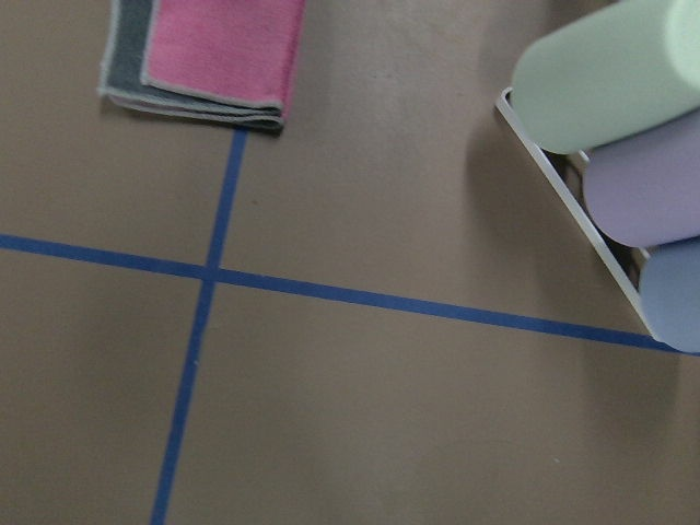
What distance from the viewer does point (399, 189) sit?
1.222ft

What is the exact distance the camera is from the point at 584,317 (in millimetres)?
379

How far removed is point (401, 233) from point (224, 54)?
0.18 meters

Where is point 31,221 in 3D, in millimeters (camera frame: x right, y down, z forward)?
(-225, -28, 355)

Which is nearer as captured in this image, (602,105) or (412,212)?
(602,105)

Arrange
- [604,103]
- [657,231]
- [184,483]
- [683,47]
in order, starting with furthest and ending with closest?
[184,483], [657,231], [604,103], [683,47]

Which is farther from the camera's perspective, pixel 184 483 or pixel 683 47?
pixel 184 483

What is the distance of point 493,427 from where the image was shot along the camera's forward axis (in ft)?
1.22

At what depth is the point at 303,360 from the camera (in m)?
0.36

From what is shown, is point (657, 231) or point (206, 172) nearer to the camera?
point (657, 231)

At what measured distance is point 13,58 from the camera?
1.173 ft

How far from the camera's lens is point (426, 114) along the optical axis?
37.6cm

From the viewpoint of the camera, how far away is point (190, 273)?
363mm

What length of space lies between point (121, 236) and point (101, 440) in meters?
0.14

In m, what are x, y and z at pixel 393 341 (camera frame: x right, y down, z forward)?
(0.031, 0.059, 0.370)

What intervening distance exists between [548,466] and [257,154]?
1.033ft

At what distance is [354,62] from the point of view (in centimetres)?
37.4

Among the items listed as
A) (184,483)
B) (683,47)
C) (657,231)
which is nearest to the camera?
(683,47)

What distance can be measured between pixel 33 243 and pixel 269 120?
18.9cm

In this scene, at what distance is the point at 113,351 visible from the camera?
1.169 ft

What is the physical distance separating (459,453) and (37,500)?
0.30 meters

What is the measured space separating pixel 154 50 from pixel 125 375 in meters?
0.23

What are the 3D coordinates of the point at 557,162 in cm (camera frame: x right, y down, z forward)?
(15.5, -7.4, 37.7)
